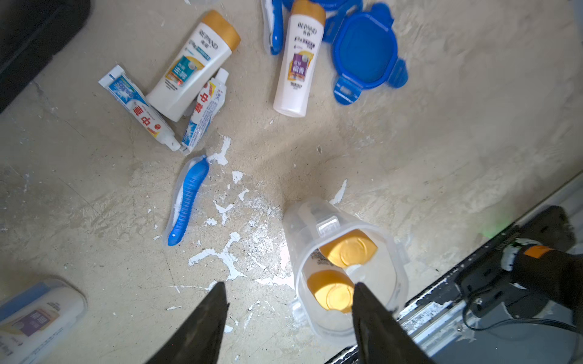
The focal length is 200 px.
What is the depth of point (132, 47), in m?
0.234
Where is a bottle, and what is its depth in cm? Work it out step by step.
Location: (308, 14)
Endpoints: (283, 55), (315, 61)
Size in pixels = √((315 - 283)² + (61 - 55)²) = 33 px
Physical size ≈ 3.7 cm
Distance = focal length · physical size / size in pixels = 200 · 3.7 / 33 = 22.4 cm
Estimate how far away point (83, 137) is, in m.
0.234
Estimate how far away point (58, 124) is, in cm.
23.0
